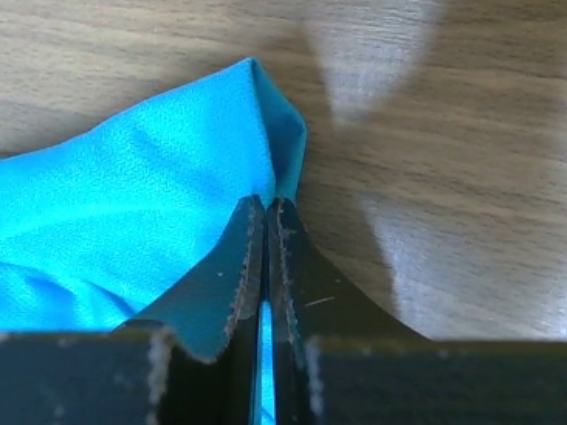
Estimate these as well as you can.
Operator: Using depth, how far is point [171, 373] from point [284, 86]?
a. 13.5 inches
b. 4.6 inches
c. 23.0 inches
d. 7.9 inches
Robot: b. 4.6 inches
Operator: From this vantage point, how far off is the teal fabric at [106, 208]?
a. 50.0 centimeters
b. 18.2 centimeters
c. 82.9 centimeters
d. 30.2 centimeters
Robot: b. 18.2 centimeters
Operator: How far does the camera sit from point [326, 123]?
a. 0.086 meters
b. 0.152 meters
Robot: b. 0.152 meters
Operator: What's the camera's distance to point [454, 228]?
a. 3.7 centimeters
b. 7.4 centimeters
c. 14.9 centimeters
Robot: c. 14.9 centimeters
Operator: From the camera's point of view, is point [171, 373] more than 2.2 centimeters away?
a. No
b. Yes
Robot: b. Yes
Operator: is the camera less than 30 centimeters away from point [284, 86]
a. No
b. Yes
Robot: b. Yes
